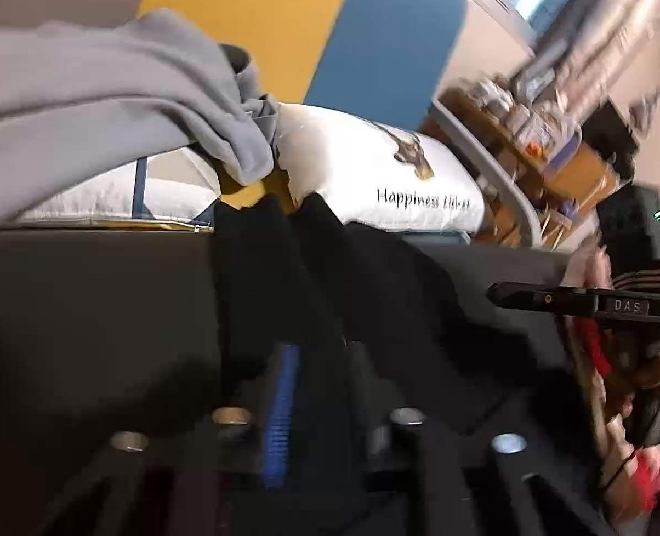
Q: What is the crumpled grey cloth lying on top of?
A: It is lying on a white pillow with dark blue stripes.
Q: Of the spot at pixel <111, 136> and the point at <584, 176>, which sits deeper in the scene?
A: The point at <584, 176>
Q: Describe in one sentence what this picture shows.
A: A wrist or gripper camera looks over dark fabric toward a grey cloth and white pillows in front of a yellow and blue backing, with a cluttered shelf to the right.
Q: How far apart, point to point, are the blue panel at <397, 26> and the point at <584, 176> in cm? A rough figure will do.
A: 184 cm
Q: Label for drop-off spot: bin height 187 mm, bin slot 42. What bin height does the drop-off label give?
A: 187 mm
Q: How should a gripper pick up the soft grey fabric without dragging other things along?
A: Pinch a loose fold gently and lift it slowly straight up.
